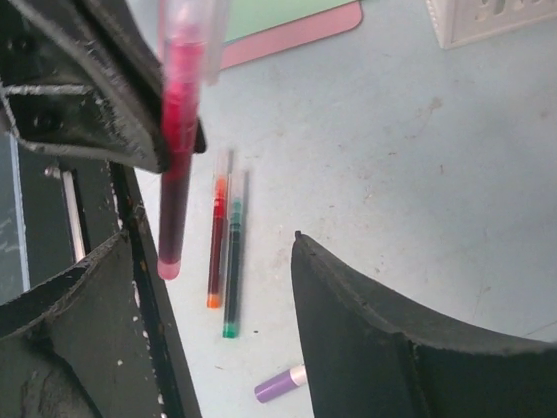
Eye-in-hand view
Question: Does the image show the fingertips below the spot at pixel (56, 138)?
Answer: yes

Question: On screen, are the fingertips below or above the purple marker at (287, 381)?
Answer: above

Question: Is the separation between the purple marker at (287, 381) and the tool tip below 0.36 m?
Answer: yes

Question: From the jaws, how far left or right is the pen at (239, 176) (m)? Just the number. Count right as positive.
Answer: +0.024

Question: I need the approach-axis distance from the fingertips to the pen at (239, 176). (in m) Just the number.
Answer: 0.175

